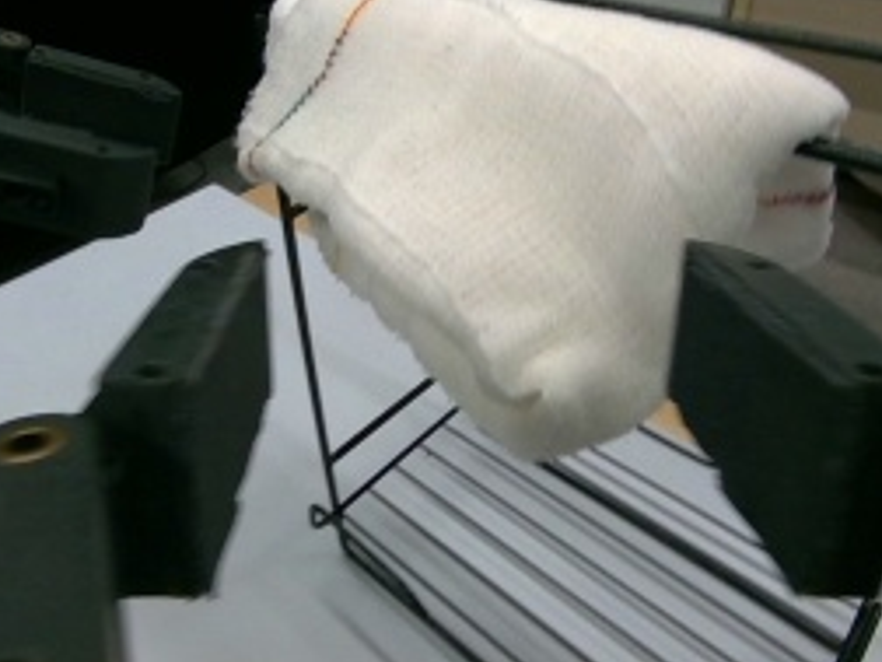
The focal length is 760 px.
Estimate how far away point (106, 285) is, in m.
0.561
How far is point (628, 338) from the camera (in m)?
0.133
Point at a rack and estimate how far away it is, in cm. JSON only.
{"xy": [642, 523], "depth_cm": 37.3}
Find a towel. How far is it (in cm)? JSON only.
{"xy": [540, 225], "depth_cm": 14.0}
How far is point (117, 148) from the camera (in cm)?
18.1
